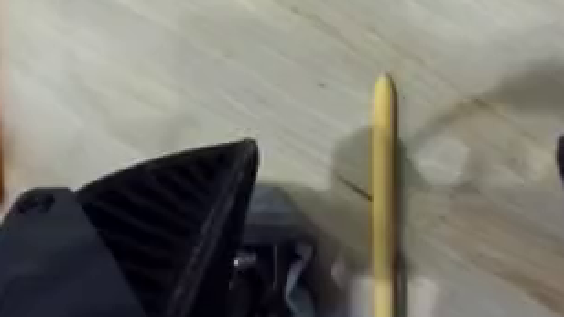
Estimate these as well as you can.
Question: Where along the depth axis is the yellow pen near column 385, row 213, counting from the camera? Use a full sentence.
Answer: From the lens, the yellow pen near column 385, row 213 is about 31.3 centimetres away.

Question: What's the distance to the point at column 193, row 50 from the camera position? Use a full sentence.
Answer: The camera is separated from the point at column 193, row 50 by 35.1 centimetres.

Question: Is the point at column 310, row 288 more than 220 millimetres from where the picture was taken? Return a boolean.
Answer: true

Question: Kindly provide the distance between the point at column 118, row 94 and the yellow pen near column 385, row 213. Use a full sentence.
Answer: As the crow flies, the point at column 118, row 94 to the yellow pen near column 385, row 213 is 15.4 centimetres.

